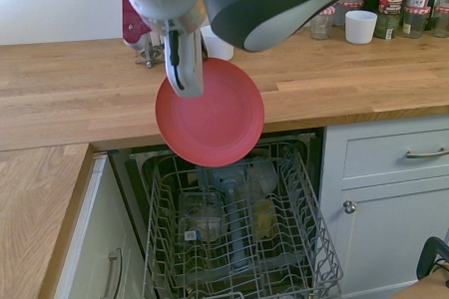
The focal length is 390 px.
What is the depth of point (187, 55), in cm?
50.3
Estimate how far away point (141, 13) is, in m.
0.459
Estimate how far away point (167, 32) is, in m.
0.487
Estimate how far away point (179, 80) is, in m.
0.498
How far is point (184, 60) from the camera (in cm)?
50.2
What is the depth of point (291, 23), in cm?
39.0
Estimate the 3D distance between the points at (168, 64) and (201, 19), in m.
0.070
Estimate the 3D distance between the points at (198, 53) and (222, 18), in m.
0.193
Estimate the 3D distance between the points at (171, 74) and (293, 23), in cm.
19.3
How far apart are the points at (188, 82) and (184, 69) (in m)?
0.021
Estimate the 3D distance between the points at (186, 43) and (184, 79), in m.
0.045
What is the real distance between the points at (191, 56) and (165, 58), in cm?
3.3
